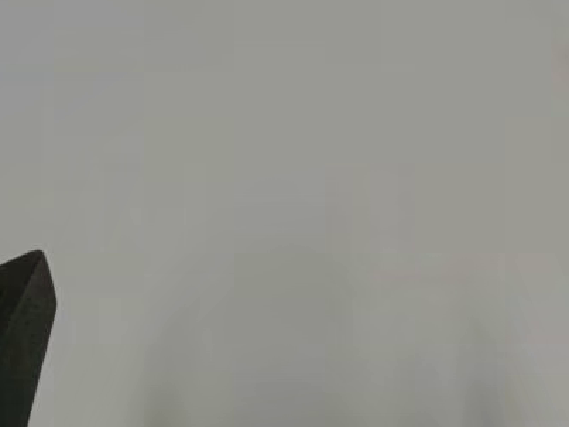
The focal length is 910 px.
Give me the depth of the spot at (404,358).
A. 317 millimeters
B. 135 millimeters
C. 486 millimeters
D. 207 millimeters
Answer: A
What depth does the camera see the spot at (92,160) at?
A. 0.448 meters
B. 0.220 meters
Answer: A
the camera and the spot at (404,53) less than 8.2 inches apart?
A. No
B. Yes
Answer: A
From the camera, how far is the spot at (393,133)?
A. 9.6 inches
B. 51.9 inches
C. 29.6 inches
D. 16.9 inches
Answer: D
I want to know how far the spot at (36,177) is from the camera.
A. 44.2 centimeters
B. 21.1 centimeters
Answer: A
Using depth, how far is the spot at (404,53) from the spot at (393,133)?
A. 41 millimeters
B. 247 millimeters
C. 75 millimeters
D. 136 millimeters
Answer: C
